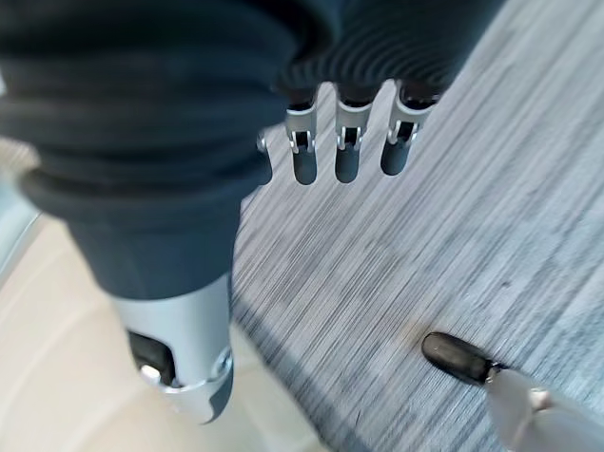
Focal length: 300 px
Q: Distance of point (385, 302) from camera < 300mm? (yes/no)
A: no
Q: Looking at this photo, is point (238, 115) farther from the camera than point (302, 315)? (yes/no)
A: no
Q: How much is the distance from point (357, 219) to point (252, 293)? Roughly is fine.
A: ~317mm
Q: Tell me the distance from the camera to point (344, 214). Roughly is fine.
A: ~697mm
Q: depth from camera for point (357, 219)
Roughly is fine.
A: ~679mm
Q: Please determine how far apart point (385, 302) and point (344, 214) are. Roughly is fine.
A: ~216mm
